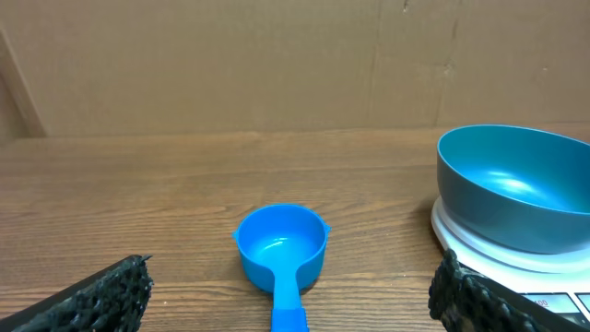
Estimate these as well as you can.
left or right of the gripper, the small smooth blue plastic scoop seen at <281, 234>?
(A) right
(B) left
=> B
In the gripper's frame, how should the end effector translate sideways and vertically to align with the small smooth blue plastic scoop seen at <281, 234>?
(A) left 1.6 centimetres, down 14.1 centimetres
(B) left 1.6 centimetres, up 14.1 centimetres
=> A
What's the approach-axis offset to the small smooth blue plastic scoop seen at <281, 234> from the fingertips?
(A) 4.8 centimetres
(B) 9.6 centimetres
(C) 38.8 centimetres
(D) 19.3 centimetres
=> D
